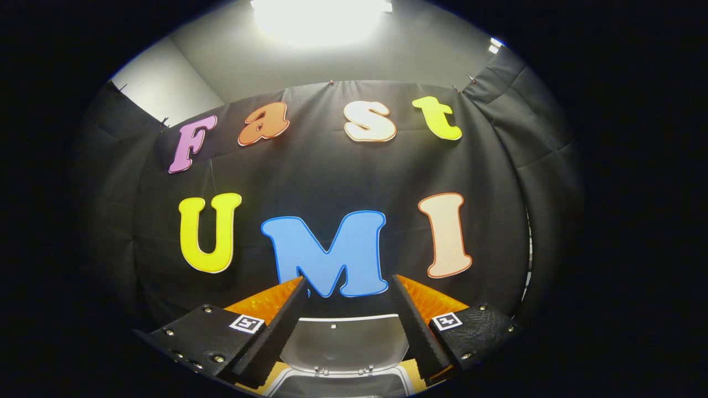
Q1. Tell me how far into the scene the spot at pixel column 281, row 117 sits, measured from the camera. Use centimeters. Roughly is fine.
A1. About 56 centimeters

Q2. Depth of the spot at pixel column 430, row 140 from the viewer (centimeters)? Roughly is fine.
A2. About 57 centimeters

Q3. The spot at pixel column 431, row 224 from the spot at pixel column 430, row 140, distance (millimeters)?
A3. About 352 millimeters

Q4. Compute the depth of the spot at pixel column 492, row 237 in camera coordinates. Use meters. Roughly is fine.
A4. About 0.46 meters

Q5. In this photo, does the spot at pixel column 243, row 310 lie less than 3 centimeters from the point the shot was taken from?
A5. No

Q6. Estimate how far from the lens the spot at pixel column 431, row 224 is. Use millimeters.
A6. About 479 millimeters

